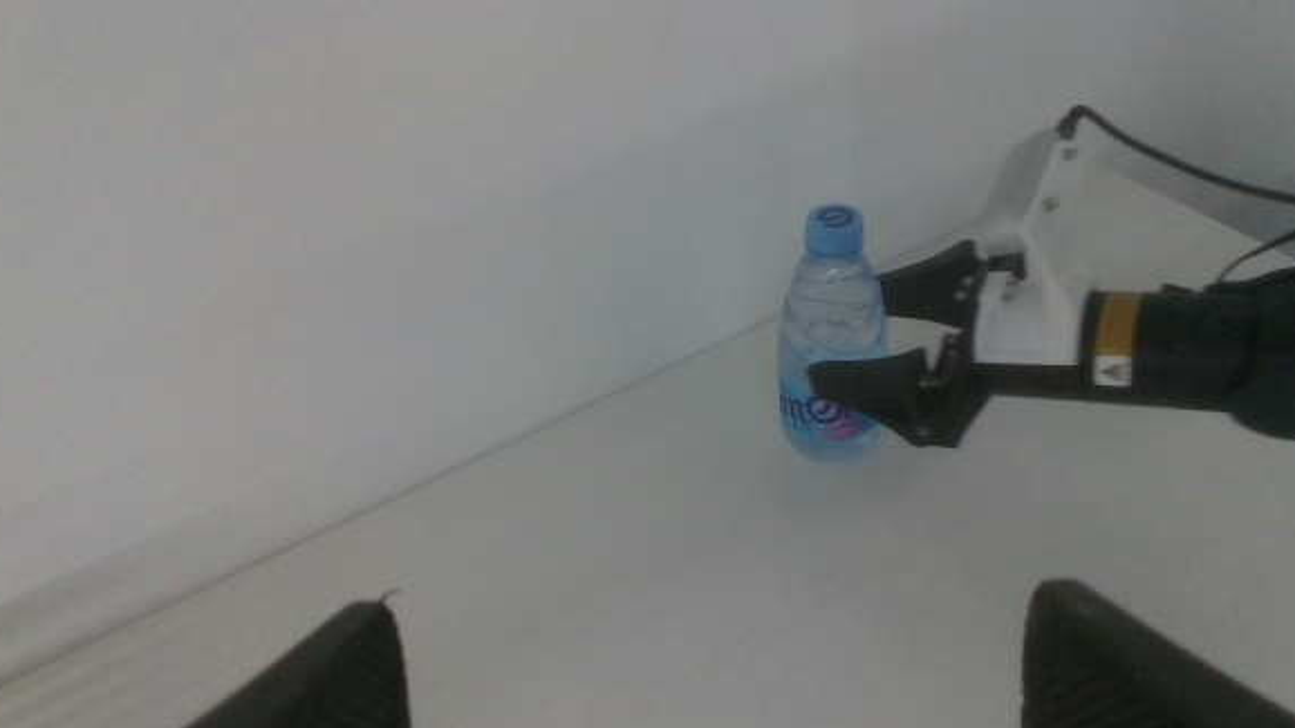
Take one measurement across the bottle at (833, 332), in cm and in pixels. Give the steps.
True size ≈ 6.3 cm
Edges: (778, 332), (888, 332)
Size in pixels = 888 − 778 = 110 px
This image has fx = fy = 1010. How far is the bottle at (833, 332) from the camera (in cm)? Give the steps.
Distance = focal length × true size ÷ size in pixels = 1010 × 6.3 ÷ 110 = 57.8 cm
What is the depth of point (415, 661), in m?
0.562
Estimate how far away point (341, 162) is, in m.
0.512
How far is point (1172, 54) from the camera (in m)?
0.849
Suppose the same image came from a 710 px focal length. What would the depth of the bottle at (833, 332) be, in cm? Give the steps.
Distance = focal length × true size ÷ size in pixels = 710 × 6.3 ÷ 110 = 40.7 cm
